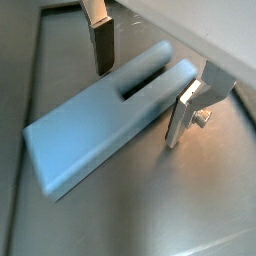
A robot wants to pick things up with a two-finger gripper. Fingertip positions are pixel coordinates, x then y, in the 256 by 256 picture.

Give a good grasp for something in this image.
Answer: [[82, 86], [160, 143]]

